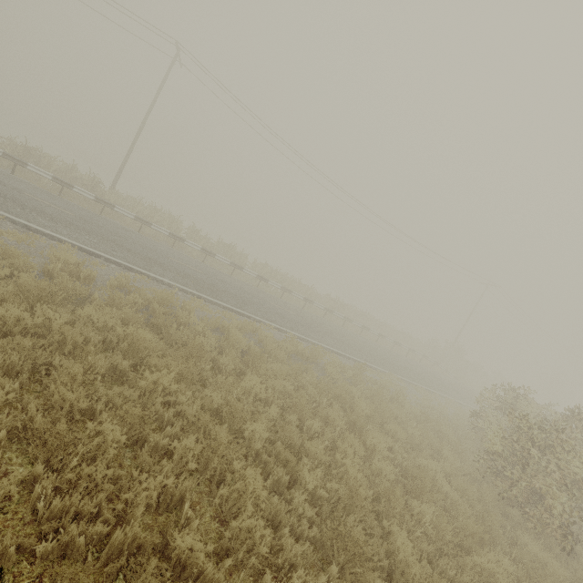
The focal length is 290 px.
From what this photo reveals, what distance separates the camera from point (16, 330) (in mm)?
4680

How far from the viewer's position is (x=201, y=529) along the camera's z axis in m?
3.47

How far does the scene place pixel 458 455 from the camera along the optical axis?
31.8 feet

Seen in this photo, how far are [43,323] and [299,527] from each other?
5.70m

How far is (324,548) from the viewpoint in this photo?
4117mm

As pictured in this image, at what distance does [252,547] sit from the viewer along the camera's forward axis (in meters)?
3.42

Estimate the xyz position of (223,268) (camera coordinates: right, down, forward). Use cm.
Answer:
(-502, -172, 2158)

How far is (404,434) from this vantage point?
26.9 feet

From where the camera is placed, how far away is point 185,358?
19.6 feet

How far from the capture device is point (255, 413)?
6172mm

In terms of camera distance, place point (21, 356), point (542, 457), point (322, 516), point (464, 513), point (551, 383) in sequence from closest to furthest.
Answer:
point (21, 356)
point (322, 516)
point (464, 513)
point (542, 457)
point (551, 383)

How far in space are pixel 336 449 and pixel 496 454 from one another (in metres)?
5.70

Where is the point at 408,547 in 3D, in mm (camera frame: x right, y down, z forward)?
(1790, 3921, 4457)

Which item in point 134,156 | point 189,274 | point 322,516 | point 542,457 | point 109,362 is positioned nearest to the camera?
point 322,516

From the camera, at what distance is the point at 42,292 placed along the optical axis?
5.65 metres

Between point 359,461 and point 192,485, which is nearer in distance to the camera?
point 192,485

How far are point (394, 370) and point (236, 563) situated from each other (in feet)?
51.5

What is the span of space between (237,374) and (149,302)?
3.39 m

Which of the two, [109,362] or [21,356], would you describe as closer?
[21,356]

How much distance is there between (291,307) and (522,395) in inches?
485

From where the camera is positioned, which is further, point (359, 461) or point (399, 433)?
point (399, 433)

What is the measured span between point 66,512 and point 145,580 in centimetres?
104
